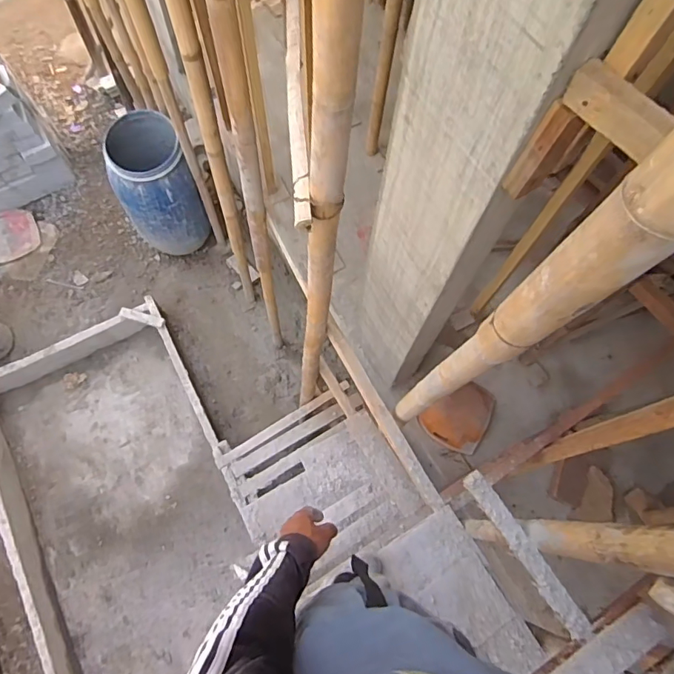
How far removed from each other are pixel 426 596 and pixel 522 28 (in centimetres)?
139.9

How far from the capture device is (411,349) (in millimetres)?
2247

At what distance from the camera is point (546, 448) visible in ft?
5.14

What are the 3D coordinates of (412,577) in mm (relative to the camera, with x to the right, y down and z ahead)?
(222, 703, 1422)

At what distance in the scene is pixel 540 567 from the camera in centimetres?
98.3

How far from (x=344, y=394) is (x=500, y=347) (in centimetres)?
142.5

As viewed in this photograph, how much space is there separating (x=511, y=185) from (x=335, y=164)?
1.434 feet

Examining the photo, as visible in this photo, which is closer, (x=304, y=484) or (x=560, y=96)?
(x=560, y=96)

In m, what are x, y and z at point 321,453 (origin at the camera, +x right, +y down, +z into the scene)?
(-0.078, 0.601, 2.505)

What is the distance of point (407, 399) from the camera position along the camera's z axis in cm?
146.7

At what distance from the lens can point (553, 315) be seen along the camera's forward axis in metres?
0.62

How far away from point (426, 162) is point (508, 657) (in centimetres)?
137.9

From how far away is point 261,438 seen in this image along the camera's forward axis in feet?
8.59

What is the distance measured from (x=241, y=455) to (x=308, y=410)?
41.3 centimetres

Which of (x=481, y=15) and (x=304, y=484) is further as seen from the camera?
(x=304, y=484)

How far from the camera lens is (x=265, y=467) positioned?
2.57m

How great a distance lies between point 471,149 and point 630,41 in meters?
0.38

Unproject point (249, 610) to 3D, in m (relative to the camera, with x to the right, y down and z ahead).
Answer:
(-0.080, 0.248, 0.441)

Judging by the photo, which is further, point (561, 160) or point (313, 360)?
point (313, 360)

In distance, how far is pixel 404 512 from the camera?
6.274 ft

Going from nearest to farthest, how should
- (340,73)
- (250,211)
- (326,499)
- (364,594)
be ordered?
(364,594)
(340,73)
(250,211)
(326,499)

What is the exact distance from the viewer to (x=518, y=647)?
1.36 metres

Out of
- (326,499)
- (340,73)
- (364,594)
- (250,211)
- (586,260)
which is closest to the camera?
(586,260)
